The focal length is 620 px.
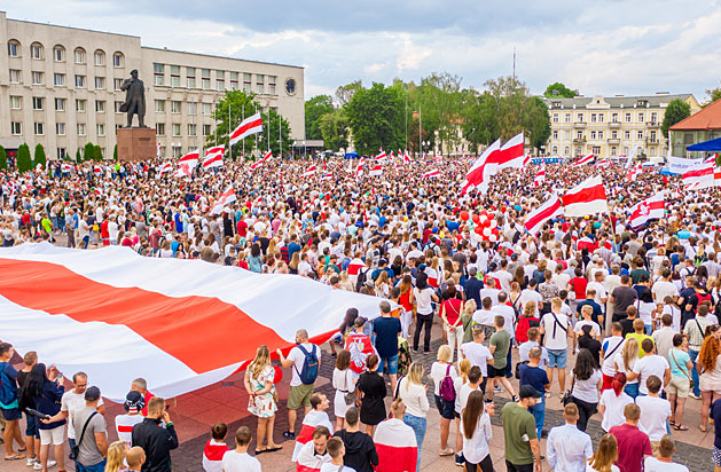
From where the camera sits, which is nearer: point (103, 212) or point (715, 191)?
point (103, 212)

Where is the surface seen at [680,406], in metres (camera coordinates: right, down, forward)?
(4.16, 2.21, 8.04)

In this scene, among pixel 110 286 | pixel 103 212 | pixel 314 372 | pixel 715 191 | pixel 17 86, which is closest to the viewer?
pixel 314 372

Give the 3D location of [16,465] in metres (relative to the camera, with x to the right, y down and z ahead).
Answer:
(-4.10, 2.74, 7.56)

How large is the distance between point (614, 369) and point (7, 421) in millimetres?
7386

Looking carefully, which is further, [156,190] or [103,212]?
[156,190]

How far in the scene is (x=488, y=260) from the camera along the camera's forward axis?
13.8m

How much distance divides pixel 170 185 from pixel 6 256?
1908cm

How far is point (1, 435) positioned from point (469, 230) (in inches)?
459

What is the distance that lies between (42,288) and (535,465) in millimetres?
7519

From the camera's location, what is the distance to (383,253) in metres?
14.3

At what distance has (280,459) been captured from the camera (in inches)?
297

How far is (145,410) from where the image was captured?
6578mm

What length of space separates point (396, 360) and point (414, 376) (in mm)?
2342

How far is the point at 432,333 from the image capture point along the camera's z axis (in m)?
12.4

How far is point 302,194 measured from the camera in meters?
27.0

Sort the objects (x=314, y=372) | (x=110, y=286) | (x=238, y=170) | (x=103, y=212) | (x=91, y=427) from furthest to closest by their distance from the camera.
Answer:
(x=238, y=170), (x=103, y=212), (x=110, y=286), (x=314, y=372), (x=91, y=427)

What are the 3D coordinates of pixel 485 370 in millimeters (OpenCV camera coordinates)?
(1625, 1750, 8081)

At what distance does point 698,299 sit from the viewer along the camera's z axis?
381 inches

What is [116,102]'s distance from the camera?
242ft

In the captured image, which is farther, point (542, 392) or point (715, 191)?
point (715, 191)

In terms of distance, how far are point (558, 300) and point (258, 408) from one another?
4.26 meters

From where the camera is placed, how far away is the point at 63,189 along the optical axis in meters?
29.6
